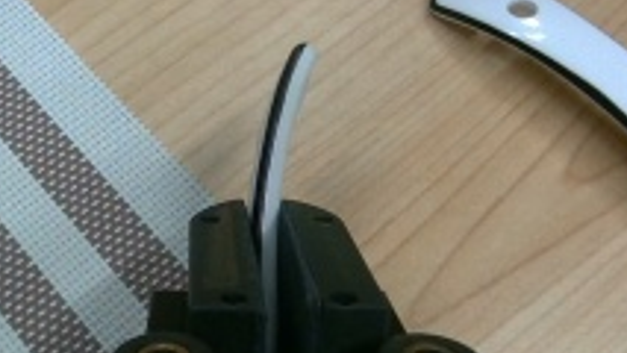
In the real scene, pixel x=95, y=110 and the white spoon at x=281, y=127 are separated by 0.050 m, point to point.
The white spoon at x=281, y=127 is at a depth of 0.115 m.
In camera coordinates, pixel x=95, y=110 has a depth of 0.140 m.
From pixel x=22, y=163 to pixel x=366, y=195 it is 0.076 m.
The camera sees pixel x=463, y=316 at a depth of 0.136 m.
